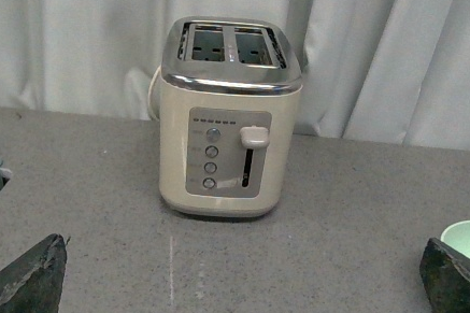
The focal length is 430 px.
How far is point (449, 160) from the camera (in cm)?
68.5
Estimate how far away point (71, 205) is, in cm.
53.5
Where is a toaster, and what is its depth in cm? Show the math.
Pixel: (232, 83)
Edges: (159, 114), (294, 120)
Apparent size = sqrt((294 - 159)^2 + (120 - 114)^2) = 135 px
Physical size: about 14.2 cm
Depth = focal length * physical size / apparent size = 430 * 14.2 / 135 = 45.2 cm
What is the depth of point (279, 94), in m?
0.425
